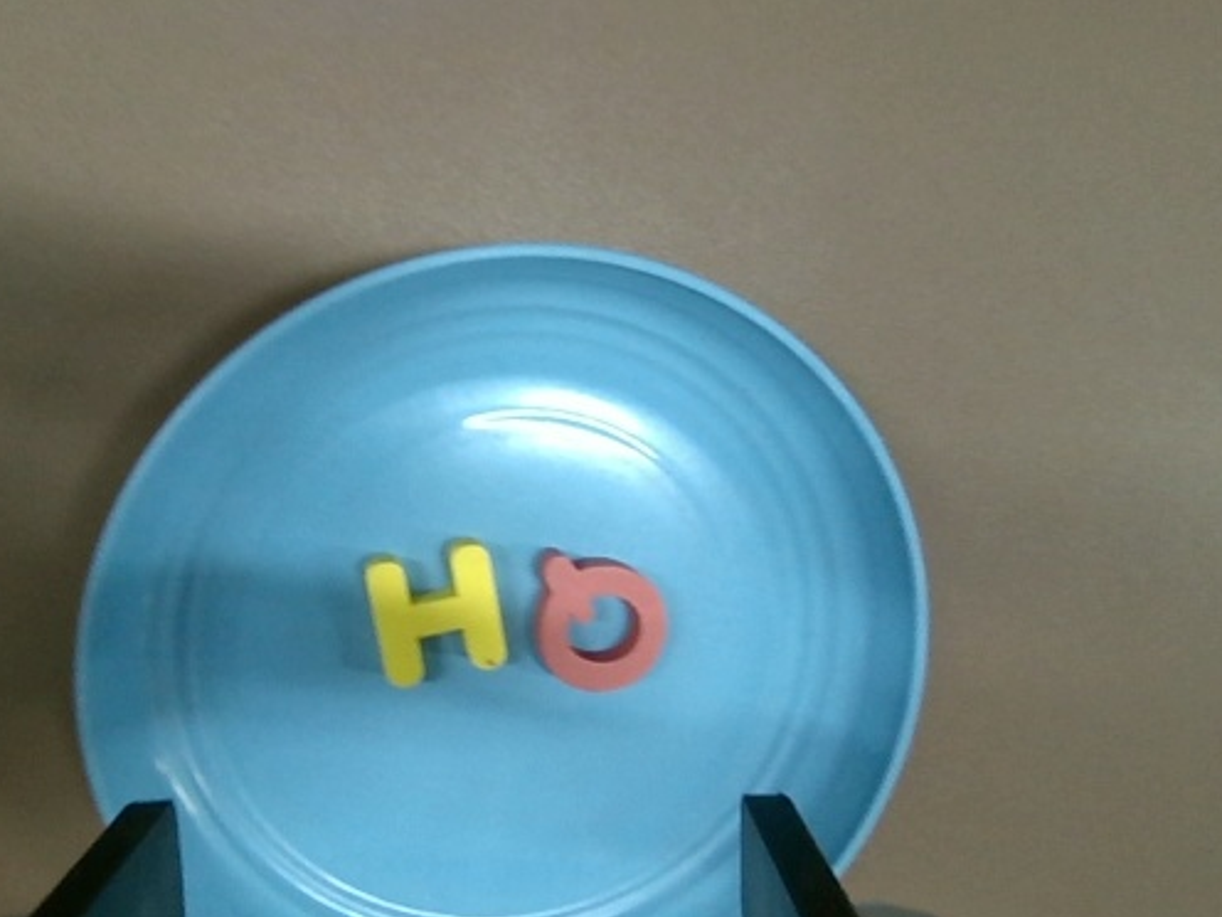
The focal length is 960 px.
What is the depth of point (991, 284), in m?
0.249
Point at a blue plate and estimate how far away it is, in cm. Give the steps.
Location: (225, 856)
Edge pixels: (77, 648), (927, 648)
Size in the image = 927 - 77 = 850 px
Real size: about 19.6 cm
Depth = focal length * real size / size in the image = 960 * 19.6 / 850 = 22.1 cm
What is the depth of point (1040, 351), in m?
0.255
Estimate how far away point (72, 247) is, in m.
0.209
